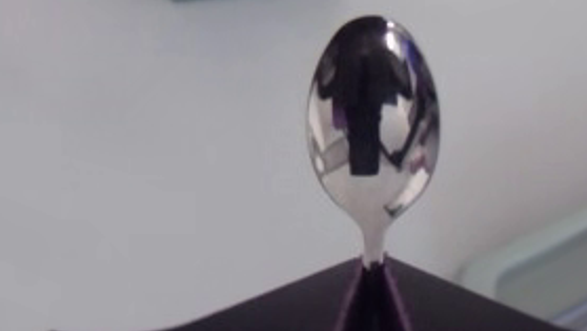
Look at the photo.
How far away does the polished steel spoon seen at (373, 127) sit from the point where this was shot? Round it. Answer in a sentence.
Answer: Relative to the camera, the polished steel spoon seen at (373, 127) sits at a depth of 9cm.
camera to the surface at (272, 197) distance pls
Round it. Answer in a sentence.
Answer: The distance from the camera to the surface at (272, 197) is 26cm.
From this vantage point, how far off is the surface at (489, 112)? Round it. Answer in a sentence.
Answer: The camera depth at the surface at (489, 112) is 31cm.
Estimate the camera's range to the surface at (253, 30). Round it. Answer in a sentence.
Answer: From the look of it, the surface at (253, 30) is 31cm from the camera.
